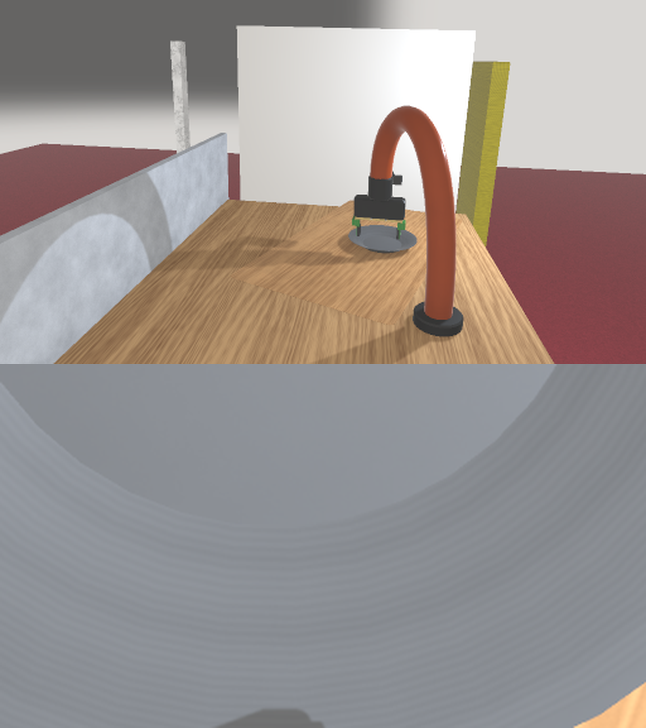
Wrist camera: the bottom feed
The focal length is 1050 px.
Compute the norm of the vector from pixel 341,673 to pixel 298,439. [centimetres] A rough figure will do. 4 cm.
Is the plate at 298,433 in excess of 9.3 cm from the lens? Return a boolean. True
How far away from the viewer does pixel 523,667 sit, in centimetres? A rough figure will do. 16 cm.
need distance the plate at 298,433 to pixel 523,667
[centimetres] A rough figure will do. 5 cm.
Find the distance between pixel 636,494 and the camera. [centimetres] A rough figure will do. 15 cm.
